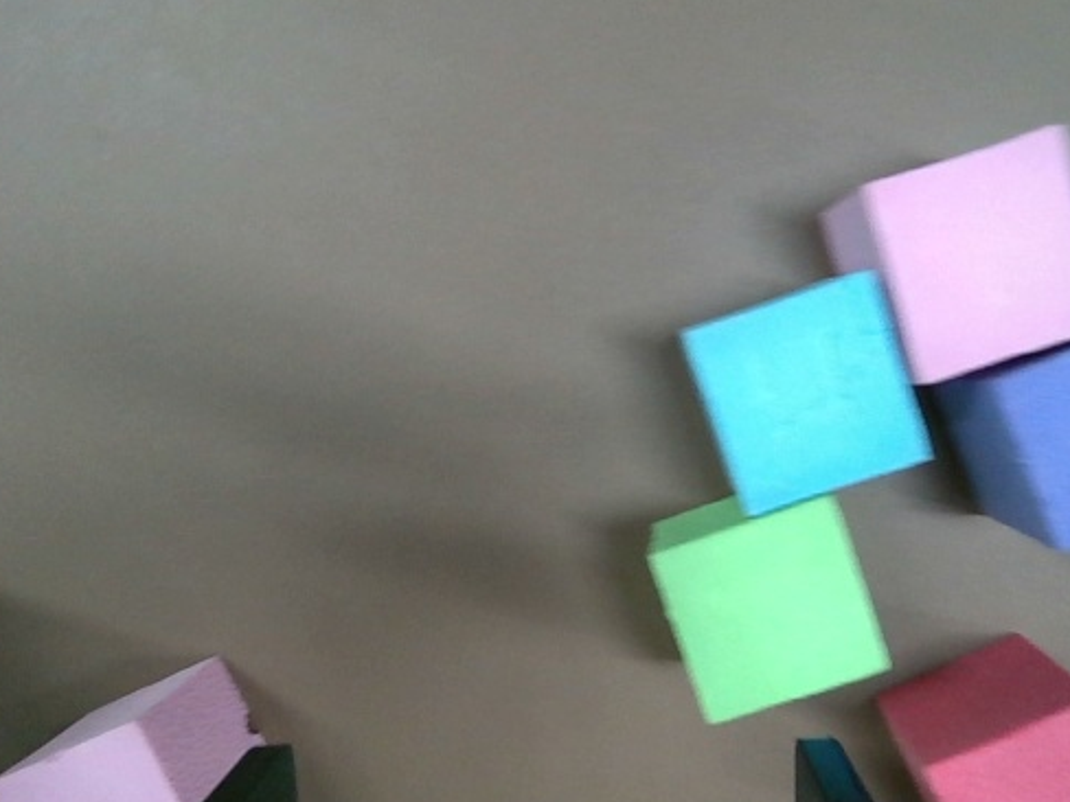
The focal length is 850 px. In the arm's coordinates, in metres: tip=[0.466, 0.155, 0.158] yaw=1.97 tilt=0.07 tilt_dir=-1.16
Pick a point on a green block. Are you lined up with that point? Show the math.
Green block: pixel (766, 599)
Spot straight below the gripper: (601, 548)
Offset right in the picture ≈ 0.056 m
Offset up in the picture ≈ -0.002 m
Picture right, in the arm's axes = (cos(yaw), sin(yaw)) = (cos(1.97), sin(1.97)) = (-0.389, 0.921)
Picture up, in the arm's axes = (-sin(yaw), cos(yaw)) = (-0.921, -0.389)
Move = offset right * picture right + offset up * picture up = 0.056 * (-0.389, 0.921) + (-0.002) * (-0.921, -0.389) = (-0.020, 0.052) m
Target = tip + move = (0.466, 0.155) + (-0.020, 0.052) = (0.446, 0.207) m
Distance to move = sqrt((-0.020)^2 + 0.052^2) = 0.056 m
Lined up (within 0.02 m)? 0.056 >= 0.02, so no
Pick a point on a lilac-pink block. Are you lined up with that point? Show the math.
Lilac-pink block: pixel (108, 789)
Spot straight below the gripper: (601, 548)
Offset right in the picture ≈ -0.166 m
Offset up in the picture ≈ -0.071 m
Picture right, in the arm's axes = (cos(yaw), sin(yaw)) = (cos(1.97), sin(1.97)) = (-0.389, 0.921)
Picture up, in the arm's axes = (-sin(yaw), cos(yaw)) = (-0.921, -0.389)
Move = offset right * picture right + offset up * picture up = -0.166 * (-0.389, 0.921) + (-0.071) * (-0.921, -0.389) = (0.130, -0.125) m
Target = tip + move = (0.466, 0.155) + (0.130, -0.125) = (0.596, 0.030) m
Distance to move = sqrt(0.130^2 + (-0.125)^2) = 0.180 m
Lined up (within 0.02 m)? 0.180 >= 0.02, so no
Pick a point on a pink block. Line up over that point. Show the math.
Pink block: pixel (1016, 757)
Spot straight below the gripper: (601, 548)
Offset right in the picture ≈ 0.136 m
Offset up in the picture ≈ -0.054 m
Picture right, in the arm's axes = (cos(yaw), sin(yaw)) = (cos(1.97), sin(1.97)) = (-0.389, 0.921)
Picture up, in the arm's axes = (-sin(yaw), cos(yaw)) = (-0.921, -0.389)
Move = offset right * picture right + offset up * picture up = 0.136 * (-0.389, 0.921) + (-0.054) * (-0.921, -0.389) = (-0.003, 0.146) m
Target = tip + move = (0.466, 0.155) + (-0.003, 0.146) = (0.463, 0.301) m
Distance to move = sqrt((-0.003)^2 + 0.146^2) = 0.146 m
Lined up to begin with (within 0.02 m)? 0.146 >= 0.02, so no
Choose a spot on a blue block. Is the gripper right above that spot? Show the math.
Blue block: pixel (801, 373)
Spot straight below the gripper: (601, 548)
Offset right in the picture ≈ 0.065 m
Offset up in the picture ≈ 0.069 m
Picture right, in the arm's axes = (cos(yaw), sin(yaw)) = (cos(1.97), sin(1.97)) = (-0.389, 0.921)
Picture up, in the arm's axes = (-sin(yaw), cos(yaw)) = (-0.921, -0.389)
Move = offset right * picture right + offset up * picture up = 0.065 * (-0.389, 0.921) + 0.069 * (-0.921, -0.389) = (-0.089, 0.033) m
Target = tip + move = (0.466, 0.155) + (-0.089, 0.033) = (0.377, 0.188) m
Distance to move = sqrt((-0.089)^2 + 0.033^2) = 0.095 m
Lined up (within 0.02 m)? 0.095 >= 0.02, so no
